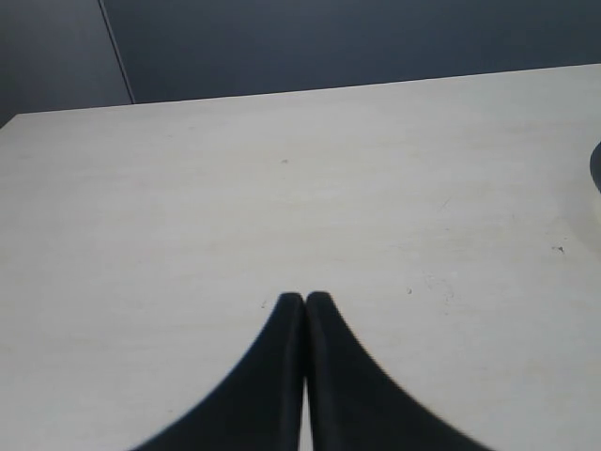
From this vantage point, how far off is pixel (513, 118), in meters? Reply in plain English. The range from the camera to pixel (513, 118) is 0.567 m.
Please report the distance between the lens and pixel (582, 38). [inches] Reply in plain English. The distance from the camera to pixel (582, 38) is 36.5 in.
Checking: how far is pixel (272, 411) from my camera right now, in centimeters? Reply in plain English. The camera sees pixel (272, 411) at a depth of 6.8 cm.
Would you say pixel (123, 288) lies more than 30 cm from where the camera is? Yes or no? yes
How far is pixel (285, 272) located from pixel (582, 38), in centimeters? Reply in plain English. Going straight from pixel (285, 272) to pixel (582, 38) covers 88.3 cm.
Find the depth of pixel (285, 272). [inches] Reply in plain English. Relative to the camera, pixel (285, 272) sits at a depth of 15.0 in.
